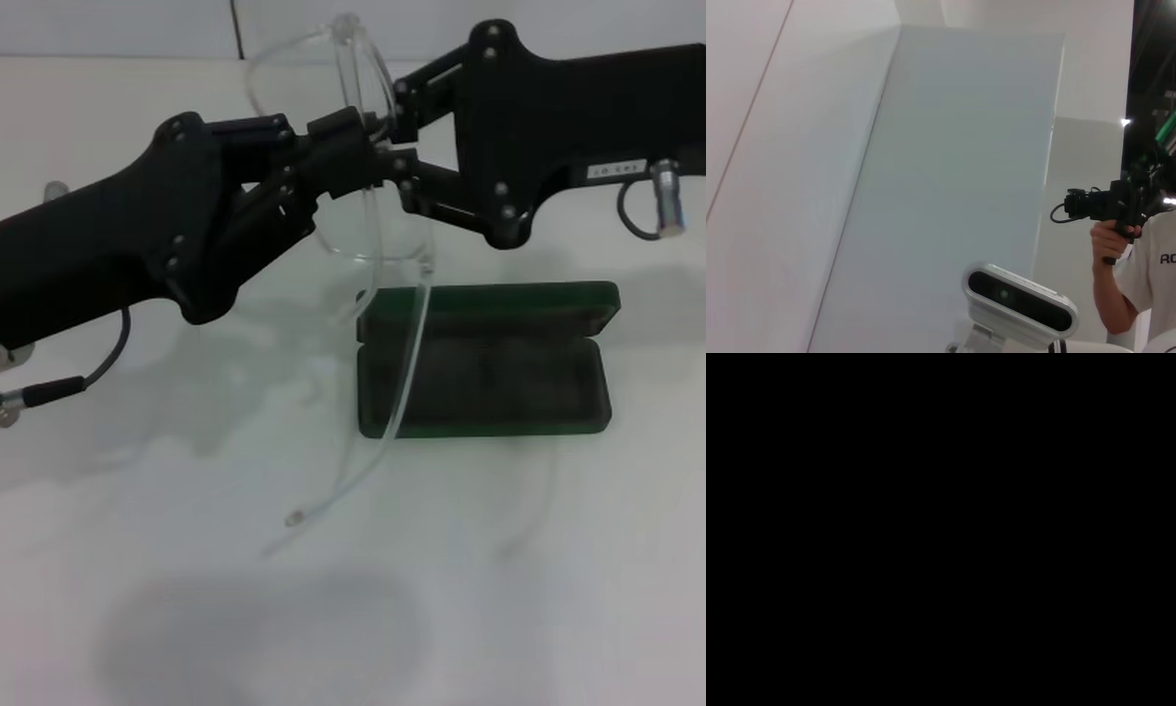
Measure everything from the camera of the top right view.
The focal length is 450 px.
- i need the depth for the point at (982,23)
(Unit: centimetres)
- I'd say 225 centimetres.
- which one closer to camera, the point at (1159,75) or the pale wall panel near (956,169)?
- The pale wall panel near (956,169) is nearer the lens.
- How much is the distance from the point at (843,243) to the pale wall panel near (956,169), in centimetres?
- Roughly 27 centimetres in a straight line.
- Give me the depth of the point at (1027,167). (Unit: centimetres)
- Around 91 centimetres.
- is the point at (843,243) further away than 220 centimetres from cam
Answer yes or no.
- No
